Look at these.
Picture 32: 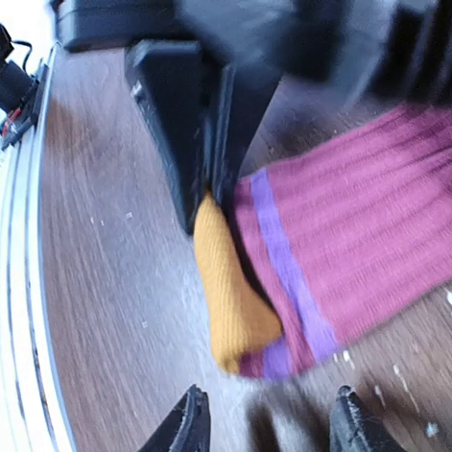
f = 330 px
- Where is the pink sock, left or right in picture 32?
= right
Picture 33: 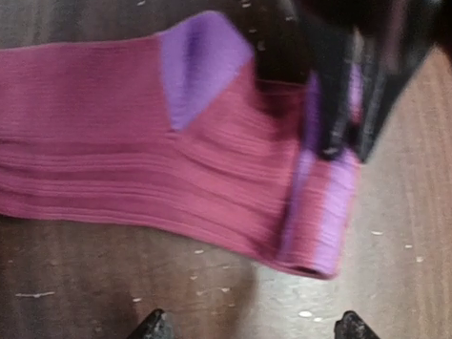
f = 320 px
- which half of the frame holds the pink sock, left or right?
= left
